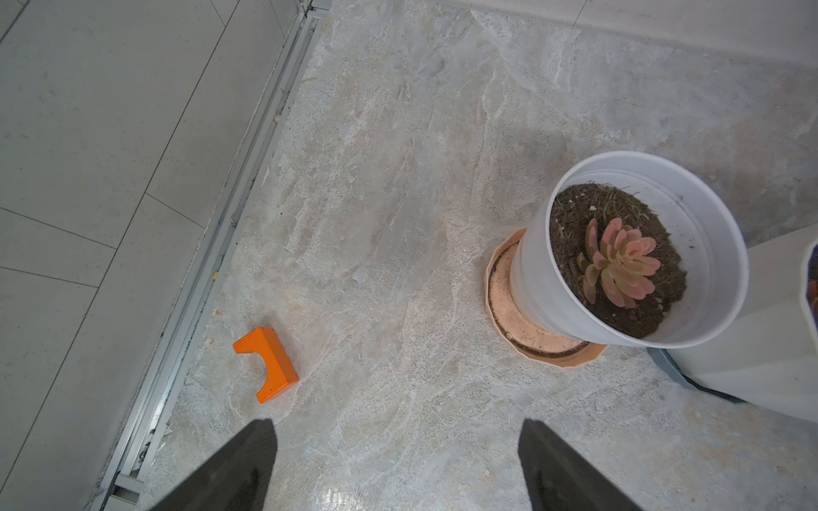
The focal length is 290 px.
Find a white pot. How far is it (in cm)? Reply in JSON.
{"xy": [694, 215], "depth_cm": 20.9}
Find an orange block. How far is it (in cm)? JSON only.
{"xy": [260, 341], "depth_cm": 26.5}
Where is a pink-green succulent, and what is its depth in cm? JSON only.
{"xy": [620, 263], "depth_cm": 20.7}
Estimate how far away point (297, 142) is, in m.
0.355
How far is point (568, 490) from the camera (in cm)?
6.7
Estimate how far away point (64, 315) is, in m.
0.241
